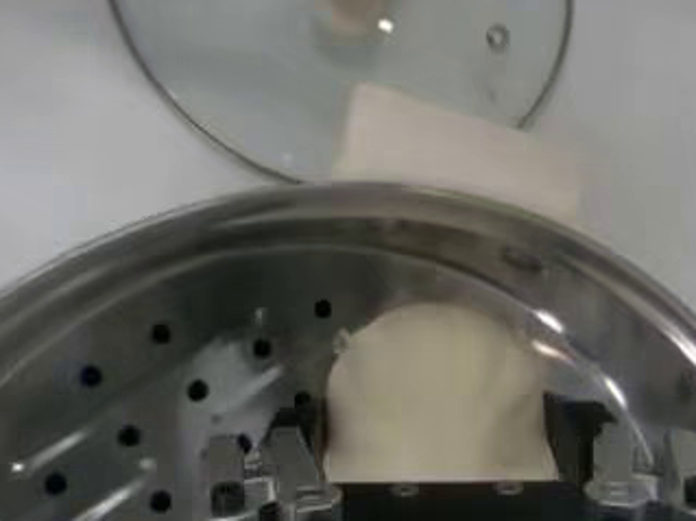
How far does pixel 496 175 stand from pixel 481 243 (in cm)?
2.4

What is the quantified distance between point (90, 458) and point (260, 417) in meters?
0.06

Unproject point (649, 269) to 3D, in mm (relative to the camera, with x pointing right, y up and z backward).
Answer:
(194, -6, -448)

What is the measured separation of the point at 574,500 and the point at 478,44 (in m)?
0.34

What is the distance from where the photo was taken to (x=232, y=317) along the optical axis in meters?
0.25

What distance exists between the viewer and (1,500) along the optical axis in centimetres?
22.7

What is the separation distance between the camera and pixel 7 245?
38.1cm

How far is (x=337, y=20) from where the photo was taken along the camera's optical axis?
15.93 inches

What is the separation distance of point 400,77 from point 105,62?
166mm

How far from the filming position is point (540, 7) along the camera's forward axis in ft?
1.49

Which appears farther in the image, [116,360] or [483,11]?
[483,11]

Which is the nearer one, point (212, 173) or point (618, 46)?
point (212, 173)

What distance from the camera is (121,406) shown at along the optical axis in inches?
9.40

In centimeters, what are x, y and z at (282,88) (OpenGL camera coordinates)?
(-3.7, 9.9, -41.4)

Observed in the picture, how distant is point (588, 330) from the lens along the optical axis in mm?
246

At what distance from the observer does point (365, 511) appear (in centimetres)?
15.9

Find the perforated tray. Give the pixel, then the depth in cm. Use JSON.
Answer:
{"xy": [77, 469], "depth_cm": 23.4}

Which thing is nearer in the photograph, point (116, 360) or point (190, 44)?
point (116, 360)
